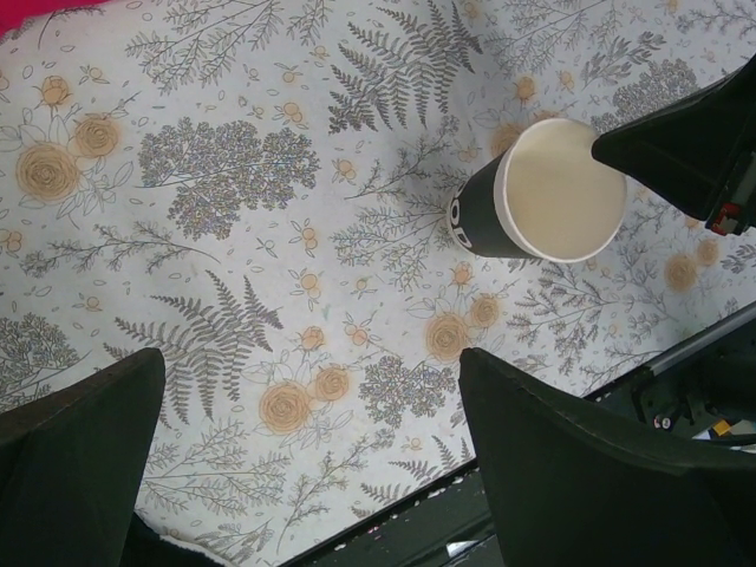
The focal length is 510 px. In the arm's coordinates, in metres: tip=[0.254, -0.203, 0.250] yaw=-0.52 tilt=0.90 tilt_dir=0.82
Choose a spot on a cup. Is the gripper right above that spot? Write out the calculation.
Cup: pixel (551, 189)
Where the gripper would land: (228, 313)
Gap right in the picture ≈ 0.202 m
Gap up in the picture ≈ 0.087 m
Picture right, in the arm's axes = (cos(yaw), sin(yaw)) = (cos(-0.52), sin(-0.52)) = (0.868, -0.497)
Picture up, in the arm's axes = (-sin(yaw), cos(yaw)) = (0.497, 0.868)
Move = gap right · picture right + gap up · picture up = 0.202 · (0.868, -0.497) + 0.087 · (0.497, 0.868) = (0.219, -0.025) m
Target = tip + move = (0.254, -0.203) + (0.219, -0.025) = (0.473, -0.228) m
Length of the move = √(0.219² + (-0.025)²) = 0.220 m
Lined up (within 0.02 m)? 0.220 ≥ 0.02, so no
